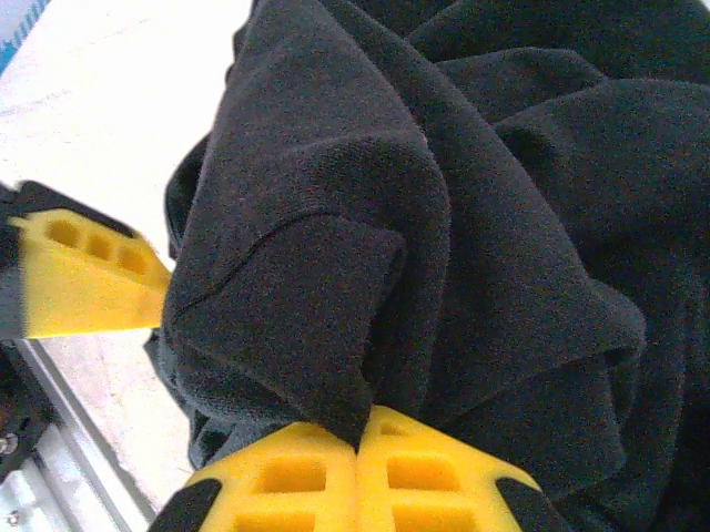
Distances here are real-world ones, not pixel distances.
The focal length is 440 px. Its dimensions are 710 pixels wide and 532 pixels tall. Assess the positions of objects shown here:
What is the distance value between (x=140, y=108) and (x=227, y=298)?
0.346m

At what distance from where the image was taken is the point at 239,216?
8.2 cm

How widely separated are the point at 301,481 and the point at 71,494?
294 mm

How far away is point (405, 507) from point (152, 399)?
0.263 m

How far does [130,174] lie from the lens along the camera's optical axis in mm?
341

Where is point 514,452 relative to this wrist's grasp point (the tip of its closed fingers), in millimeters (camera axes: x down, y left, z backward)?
(13, -41, -20)

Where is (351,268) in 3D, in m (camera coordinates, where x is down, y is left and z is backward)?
(0.000, 0.000, -0.079)

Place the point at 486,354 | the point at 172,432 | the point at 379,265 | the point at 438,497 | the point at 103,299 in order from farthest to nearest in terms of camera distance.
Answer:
the point at 172,432 → the point at 103,299 → the point at 486,354 → the point at 379,265 → the point at 438,497

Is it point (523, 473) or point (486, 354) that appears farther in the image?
point (486, 354)

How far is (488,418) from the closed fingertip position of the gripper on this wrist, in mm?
39

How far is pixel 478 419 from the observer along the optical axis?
0.364 ft

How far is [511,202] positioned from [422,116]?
0.032m

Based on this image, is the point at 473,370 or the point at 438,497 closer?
the point at 438,497

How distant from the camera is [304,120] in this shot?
0.297 ft

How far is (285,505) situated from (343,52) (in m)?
0.091

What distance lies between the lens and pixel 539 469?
11.3 cm

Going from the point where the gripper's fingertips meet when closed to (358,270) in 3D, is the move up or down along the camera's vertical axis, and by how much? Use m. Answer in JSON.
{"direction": "up", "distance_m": 0.034}

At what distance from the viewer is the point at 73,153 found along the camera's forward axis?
376mm

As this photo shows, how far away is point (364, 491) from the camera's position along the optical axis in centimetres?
6.1

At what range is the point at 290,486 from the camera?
0.073 metres

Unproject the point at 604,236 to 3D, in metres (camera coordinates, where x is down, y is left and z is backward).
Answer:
(-0.011, -0.090, -0.154)

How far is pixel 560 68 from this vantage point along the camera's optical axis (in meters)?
0.176

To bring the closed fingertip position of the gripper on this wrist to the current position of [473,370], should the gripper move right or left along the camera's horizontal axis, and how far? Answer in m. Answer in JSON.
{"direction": "right", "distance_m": 0.028}

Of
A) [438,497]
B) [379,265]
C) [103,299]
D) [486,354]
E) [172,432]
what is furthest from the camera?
[172,432]

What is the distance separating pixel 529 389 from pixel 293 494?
0.074 m

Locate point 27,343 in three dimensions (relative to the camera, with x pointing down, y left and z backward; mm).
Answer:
(59, 253, -338)

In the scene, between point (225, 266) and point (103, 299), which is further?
point (103, 299)
